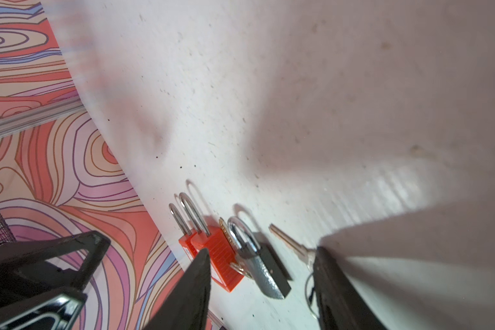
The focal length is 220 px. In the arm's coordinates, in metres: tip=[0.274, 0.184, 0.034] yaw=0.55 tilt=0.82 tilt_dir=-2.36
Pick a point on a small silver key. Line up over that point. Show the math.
Small silver key: at (306, 254)
Going straight down, the gripper lands at: (288, 224)
Error right in the picture ≈ 0.013 m
Error up in the picture ≈ -0.010 m
Picture right, in the arm's axes = (cos(yaw), sin(yaw)) = (cos(0.55), sin(0.55)) = (0.853, 0.523)
Picture up, in the arm's axes = (-sin(yaw), cos(yaw)) = (-0.523, 0.853)
Move = error right * picture right + error up * picture up = 0.013 * (0.853, 0.523) + (-0.010) * (-0.523, 0.853) = (0.016, -0.002) m
New position = tip + move = (0.274, 0.184) + (0.016, -0.002) = (0.290, 0.182) m
Distance to move = sqrt(0.016^2 + (-0.002)^2) = 0.016 m
Lined up before the move (within 0.02 m)? 0.016 < 0.02, so yes
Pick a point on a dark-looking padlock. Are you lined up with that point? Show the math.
Dark-looking padlock: at (258, 260)
Going straight down, the gripper lands at: (288, 224)
Error right in the picture ≈ -0.010 m
Error up in the picture ≈ -0.034 m
Picture right, in the arm's axes = (cos(yaw), sin(yaw)) = (cos(0.55), sin(0.55)) = (0.853, 0.523)
Picture up, in the arm's axes = (-sin(yaw), cos(yaw)) = (-0.523, 0.853)
Move = error right * picture right + error up * picture up = -0.010 * (0.853, 0.523) + (-0.034) * (-0.523, 0.853) = (0.009, -0.034) m
New position = tip + move = (0.274, 0.184) + (0.009, -0.034) = (0.283, 0.150) m
Distance to move = sqrt(0.009^2 + (-0.034)^2) = 0.035 m
Lined up (within 0.02 m)? 0.035 >= 0.02, so no
